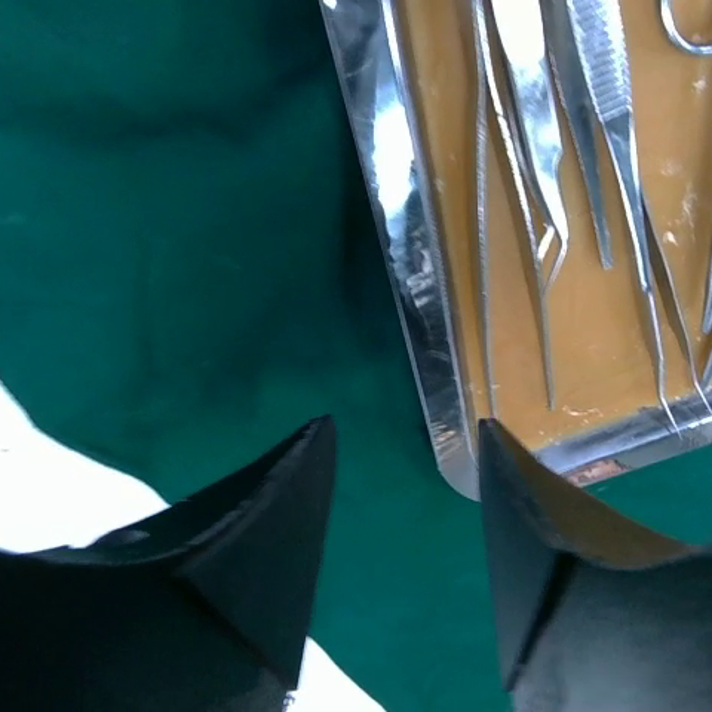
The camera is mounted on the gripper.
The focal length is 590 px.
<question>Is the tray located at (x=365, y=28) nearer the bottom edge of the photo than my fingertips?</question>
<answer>no</answer>
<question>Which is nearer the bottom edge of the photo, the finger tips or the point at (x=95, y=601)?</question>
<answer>the point at (x=95, y=601)</answer>
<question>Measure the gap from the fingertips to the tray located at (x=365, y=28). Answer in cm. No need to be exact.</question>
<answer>about 9 cm</answer>
